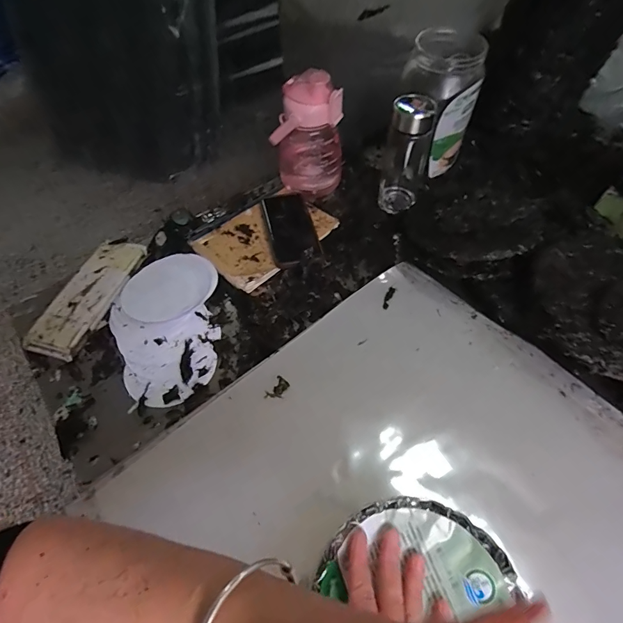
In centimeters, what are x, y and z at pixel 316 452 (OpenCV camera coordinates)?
(0.5, 16.0, 45.1)

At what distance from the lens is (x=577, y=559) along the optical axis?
38.8cm

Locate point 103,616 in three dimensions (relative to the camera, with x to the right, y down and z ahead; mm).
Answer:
(-105, 155, 201)

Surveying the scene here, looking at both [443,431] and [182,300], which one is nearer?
[443,431]

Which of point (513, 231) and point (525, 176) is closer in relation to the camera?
point (513, 231)

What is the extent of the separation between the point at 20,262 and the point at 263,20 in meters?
1.401

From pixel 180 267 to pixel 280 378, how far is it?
0.847ft

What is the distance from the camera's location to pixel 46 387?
1.708ft

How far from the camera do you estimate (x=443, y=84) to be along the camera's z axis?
620 millimetres

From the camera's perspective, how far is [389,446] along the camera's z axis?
0.448 m

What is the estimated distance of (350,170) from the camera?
74.3 centimetres

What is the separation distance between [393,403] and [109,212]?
5.134ft

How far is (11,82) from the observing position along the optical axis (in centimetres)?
178.4

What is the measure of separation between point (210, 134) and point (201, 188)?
0.845 ft

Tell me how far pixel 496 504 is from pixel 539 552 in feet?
0.178

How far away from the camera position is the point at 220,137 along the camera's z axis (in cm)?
162.3

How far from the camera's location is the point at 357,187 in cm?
73.6

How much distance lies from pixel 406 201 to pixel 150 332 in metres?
0.478

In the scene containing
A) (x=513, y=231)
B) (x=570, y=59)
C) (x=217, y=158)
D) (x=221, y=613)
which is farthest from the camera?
(x=217, y=158)

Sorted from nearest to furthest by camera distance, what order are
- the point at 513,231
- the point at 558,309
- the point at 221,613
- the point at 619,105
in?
the point at 221,613
the point at 558,309
the point at 513,231
the point at 619,105

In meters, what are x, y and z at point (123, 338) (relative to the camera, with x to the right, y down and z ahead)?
(-0.259, 0.037, 0.548)

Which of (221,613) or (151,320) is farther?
(151,320)

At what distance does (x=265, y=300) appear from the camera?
592 mm
